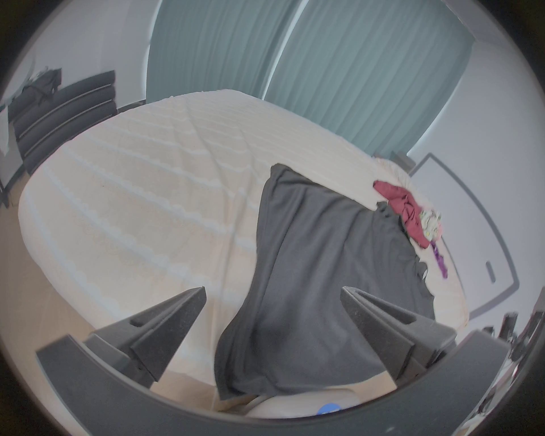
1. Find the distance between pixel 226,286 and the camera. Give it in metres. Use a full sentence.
The depth of pixel 226,286 is 0.161 m.
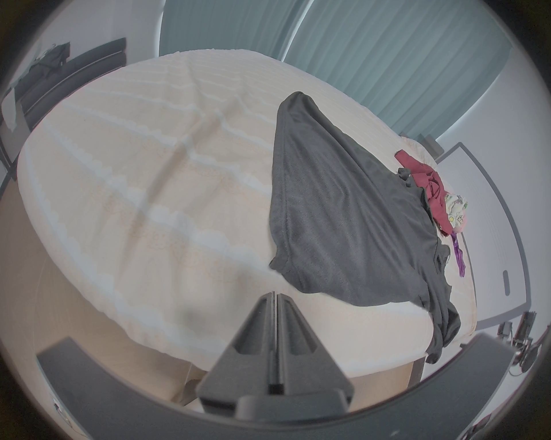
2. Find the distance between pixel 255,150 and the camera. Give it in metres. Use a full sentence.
The depth of pixel 255,150 is 0.177 m.
